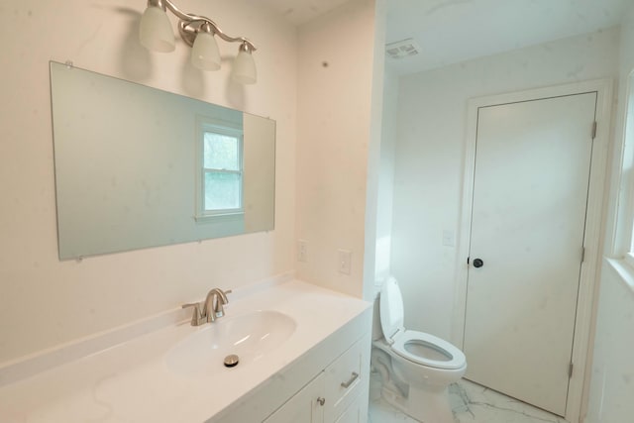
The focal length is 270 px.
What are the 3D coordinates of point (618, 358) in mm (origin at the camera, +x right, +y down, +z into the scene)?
(1330, 646, 1195)

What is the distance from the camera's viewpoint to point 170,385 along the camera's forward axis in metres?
0.76

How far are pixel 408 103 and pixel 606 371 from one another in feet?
6.63

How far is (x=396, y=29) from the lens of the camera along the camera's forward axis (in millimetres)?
1604

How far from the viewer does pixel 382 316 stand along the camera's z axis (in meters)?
1.85

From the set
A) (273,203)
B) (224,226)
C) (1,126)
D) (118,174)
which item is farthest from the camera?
(273,203)

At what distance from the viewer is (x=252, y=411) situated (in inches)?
30.6

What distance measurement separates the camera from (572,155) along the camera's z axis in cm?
167

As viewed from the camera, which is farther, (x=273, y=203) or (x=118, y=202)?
(x=273, y=203)

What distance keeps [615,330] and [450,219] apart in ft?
3.38

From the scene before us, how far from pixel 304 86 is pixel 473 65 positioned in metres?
1.32

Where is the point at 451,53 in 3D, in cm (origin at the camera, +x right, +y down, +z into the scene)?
(94, -110, 189)

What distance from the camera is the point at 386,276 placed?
7.02 feet

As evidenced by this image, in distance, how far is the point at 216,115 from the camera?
120 cm

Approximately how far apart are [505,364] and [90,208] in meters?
2.58

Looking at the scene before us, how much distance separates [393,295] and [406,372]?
1.58ft

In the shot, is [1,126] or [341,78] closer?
[1,126]

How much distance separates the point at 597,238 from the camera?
1.60 metres

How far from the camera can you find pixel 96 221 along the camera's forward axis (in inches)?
35.2

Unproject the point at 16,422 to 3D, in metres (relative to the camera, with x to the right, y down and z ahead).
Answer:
(-0.71, 0.50, 0.64)

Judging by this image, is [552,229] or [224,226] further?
[552,229]

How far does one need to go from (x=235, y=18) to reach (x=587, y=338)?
2653 mm

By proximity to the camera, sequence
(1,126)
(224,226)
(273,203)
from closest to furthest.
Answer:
1. (1,126)
2. (224,226)
3. (273,203)
